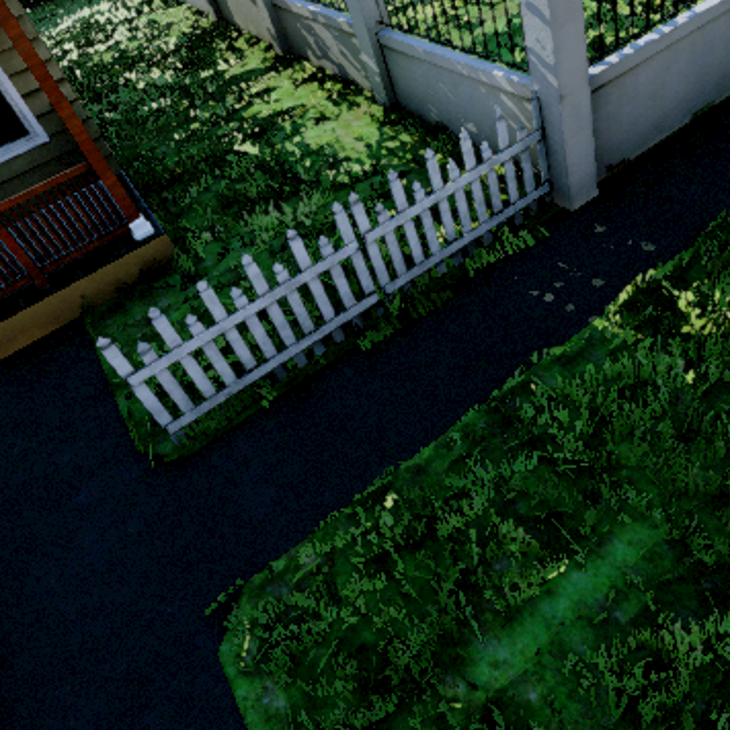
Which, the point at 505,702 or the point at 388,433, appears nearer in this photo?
the point at 505,702

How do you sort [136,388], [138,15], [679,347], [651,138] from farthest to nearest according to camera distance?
[138,15], [651,138], [136,388], [679,347]

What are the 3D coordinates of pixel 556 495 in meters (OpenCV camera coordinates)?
(1.24, 0.80, 4.27)

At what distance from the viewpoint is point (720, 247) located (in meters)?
5.14

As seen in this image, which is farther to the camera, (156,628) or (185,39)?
(185,39)

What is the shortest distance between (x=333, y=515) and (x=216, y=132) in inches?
256

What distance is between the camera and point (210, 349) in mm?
5147

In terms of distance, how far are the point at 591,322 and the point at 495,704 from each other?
2714 mm

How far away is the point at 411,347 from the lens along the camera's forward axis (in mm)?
5457

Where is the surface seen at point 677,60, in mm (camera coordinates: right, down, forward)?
(3060, -2971, 5784)

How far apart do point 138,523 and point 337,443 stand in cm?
152

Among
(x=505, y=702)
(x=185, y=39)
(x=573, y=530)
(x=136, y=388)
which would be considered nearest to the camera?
(x=505, y=702)

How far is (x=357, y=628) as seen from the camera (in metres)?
4.17

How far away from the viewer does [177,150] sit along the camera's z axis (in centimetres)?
908

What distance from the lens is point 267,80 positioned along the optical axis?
991 centimetres

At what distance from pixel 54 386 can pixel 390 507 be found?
357 centimetres

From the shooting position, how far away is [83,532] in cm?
526

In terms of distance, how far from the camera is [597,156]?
5.96m

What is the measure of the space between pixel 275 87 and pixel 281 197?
3.31 meters

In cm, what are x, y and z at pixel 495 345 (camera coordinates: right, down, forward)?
(105, -18, 519)

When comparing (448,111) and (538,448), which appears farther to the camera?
(448,111)

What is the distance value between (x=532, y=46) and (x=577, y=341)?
2.46 metres

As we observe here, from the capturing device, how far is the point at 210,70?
1098 cm
